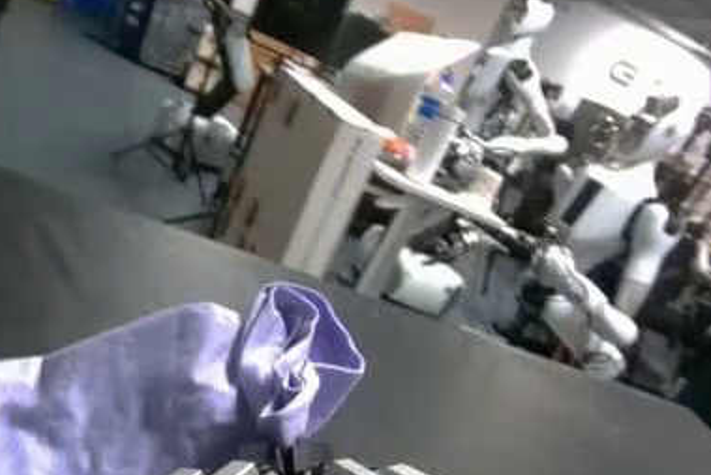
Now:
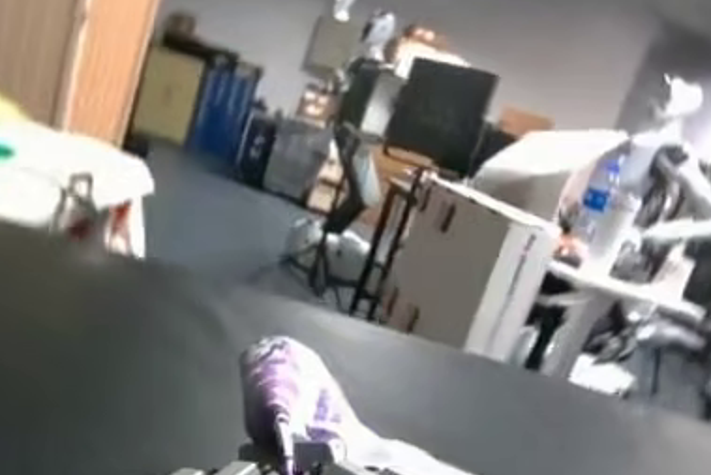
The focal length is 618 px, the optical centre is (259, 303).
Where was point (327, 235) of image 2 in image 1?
[195, 119]
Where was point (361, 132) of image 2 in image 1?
[232, 10]
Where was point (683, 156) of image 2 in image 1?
[528, 73]
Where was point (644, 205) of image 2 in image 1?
[487, 117]
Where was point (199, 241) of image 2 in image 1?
[59, 113]
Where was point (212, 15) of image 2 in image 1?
out of view
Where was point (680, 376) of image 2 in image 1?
[506, 277]
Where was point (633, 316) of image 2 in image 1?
[461, 221]
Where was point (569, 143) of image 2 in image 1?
[429, 47]
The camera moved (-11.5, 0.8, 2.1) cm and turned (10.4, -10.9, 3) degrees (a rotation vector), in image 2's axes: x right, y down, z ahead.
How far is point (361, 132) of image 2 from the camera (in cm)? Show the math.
In image 1: (232, 10)
Lens distortion: small
Without the rotation = (232, 10) rotated by (-10.4, 10.9, -3) degrees = (337, 135)
Parallax in x = 337 - 361 = -24 px
Pixels from centre = 337 - 259 = 78 px
Depth = (focal length * move right - pixels from centre * move ahead) / parallax = (618 * (-11.5) - 78 * 2.1) / (-24) = (-7107 - 163.8) / (-24) = -7270.8 / (-24) = 302.9 cm
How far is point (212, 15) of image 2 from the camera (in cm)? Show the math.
In image 1: out of view, so can't triangulate
Estimated depth ≈ 666.5 cm
